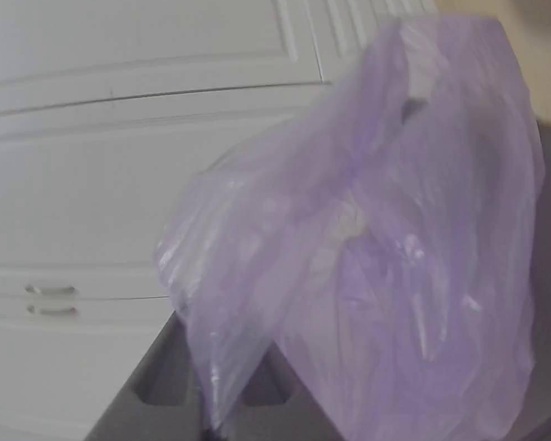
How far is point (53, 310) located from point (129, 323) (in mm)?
163

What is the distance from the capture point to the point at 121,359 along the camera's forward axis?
21.21 inches

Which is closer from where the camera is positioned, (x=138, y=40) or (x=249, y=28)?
(x=138, y=40)

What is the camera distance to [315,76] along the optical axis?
566mm

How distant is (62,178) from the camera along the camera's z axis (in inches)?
17.95

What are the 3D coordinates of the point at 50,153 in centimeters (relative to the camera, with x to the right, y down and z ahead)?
(-43.3, -11.2, 44.1)

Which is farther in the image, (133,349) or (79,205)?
(133,349)

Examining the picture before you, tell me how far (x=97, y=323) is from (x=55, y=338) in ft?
0.36

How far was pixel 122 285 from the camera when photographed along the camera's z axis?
0.52 m

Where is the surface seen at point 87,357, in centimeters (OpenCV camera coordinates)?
(-37.2, 31.4, 51.9)

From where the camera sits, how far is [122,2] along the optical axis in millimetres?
430

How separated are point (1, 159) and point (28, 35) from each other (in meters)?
0.28

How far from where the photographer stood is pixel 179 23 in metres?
0.47

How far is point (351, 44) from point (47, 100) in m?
0.68

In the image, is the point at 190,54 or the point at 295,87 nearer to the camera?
the point at 190,54

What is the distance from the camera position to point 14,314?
463mm

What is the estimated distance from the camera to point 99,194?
482 mm

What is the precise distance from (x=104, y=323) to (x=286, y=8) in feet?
2.55

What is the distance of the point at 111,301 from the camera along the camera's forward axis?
517 millimetres

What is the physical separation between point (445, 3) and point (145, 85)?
33.16 inches

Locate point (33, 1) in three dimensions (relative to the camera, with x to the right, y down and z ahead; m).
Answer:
(-0.526, -0.465, 0.364)
